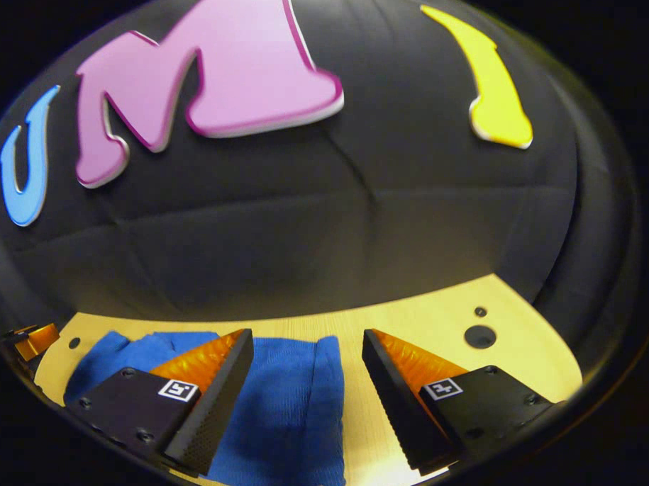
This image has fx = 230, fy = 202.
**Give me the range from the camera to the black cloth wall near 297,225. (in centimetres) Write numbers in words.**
twenty-seven centimetres

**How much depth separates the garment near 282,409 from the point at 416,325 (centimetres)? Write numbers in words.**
thirteen centimetres

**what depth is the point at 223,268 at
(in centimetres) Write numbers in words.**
twenty-nine centimetres

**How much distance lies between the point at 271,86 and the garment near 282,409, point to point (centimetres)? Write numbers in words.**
forty centimetres

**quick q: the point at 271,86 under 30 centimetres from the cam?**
yes

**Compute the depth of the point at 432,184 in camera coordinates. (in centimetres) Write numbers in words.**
twenty-six centimetres

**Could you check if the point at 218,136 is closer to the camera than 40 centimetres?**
yes

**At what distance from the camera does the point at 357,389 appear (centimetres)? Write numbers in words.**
twenty-three centimetres

